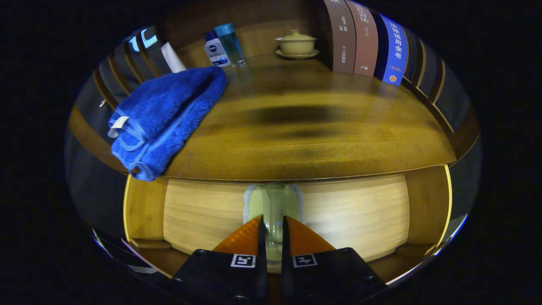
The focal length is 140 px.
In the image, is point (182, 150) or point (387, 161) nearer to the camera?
point (387, 161)

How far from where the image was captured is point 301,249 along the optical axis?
6.8 cm

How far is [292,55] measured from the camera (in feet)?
0.700

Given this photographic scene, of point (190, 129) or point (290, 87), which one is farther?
point (290, 87)

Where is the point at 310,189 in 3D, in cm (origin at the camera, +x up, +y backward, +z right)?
(-5.7, -18.3, 5.3)

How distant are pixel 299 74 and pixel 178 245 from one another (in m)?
0.407

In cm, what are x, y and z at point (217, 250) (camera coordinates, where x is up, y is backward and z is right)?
(-7.1, -6.6, -3.5)

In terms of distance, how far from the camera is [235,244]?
7.6cm

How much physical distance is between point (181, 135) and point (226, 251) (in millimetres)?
137

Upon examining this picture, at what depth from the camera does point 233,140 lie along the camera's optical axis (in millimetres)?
140

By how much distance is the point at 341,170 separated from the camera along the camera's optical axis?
0.105 m

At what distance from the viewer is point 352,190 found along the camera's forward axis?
173mm

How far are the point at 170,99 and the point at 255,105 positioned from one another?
0.105 metres

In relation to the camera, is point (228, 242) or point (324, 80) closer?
point (228, 242)

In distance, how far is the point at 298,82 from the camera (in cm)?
18.0

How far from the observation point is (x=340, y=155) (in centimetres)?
11.2

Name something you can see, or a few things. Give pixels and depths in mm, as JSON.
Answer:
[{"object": "countertop", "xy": [307, 145], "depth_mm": 123}, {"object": "folded blue towel", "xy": [166, 114], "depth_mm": 120}]

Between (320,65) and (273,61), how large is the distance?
99 mm
